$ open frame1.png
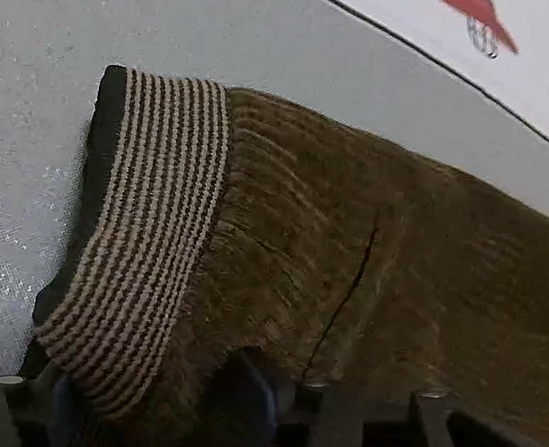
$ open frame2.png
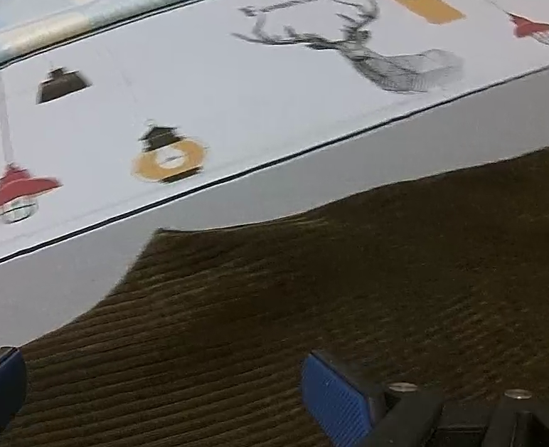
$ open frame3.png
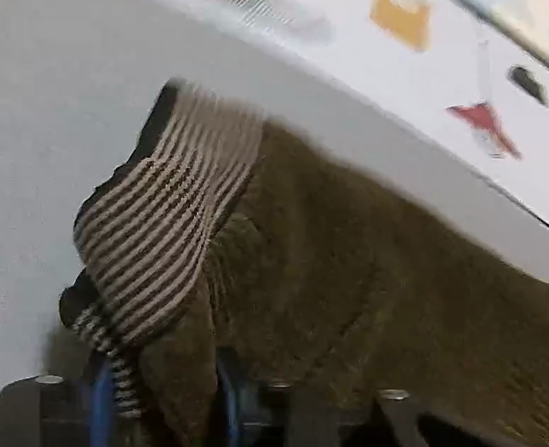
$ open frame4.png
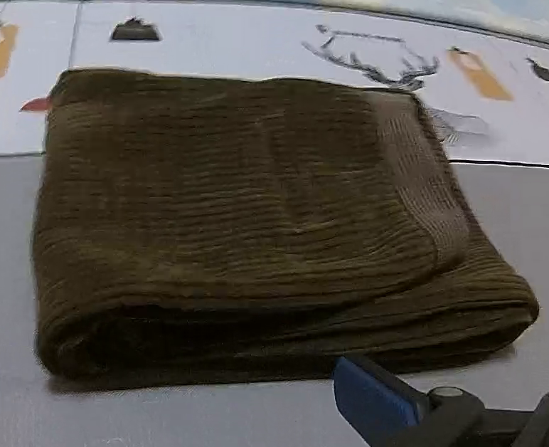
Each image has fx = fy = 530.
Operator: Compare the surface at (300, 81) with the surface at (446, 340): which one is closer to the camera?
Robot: The surface at (446, 340).
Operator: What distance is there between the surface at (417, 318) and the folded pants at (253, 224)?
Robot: 12 centimeters.
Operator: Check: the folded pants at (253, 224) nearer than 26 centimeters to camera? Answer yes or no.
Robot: No.
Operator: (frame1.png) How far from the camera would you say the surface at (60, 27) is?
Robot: 23 centimeters.
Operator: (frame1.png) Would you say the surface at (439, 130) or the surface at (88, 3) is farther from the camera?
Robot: The surface at (439, 130).
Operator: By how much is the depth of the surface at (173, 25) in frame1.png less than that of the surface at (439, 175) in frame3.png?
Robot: 11 centimeters.
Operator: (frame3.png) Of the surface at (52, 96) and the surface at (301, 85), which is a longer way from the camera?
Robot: The surface at (301, 85).
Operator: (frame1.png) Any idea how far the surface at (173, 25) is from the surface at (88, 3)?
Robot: 4 centimeters.
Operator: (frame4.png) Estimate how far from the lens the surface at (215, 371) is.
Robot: 30 centimeters.
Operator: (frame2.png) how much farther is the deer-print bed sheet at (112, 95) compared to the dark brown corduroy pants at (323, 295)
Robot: 21 centimeters.
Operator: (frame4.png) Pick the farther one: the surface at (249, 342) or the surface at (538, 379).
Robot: The surface at (538, 379).
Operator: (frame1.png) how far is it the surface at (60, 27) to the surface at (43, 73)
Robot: 3 centimeters.
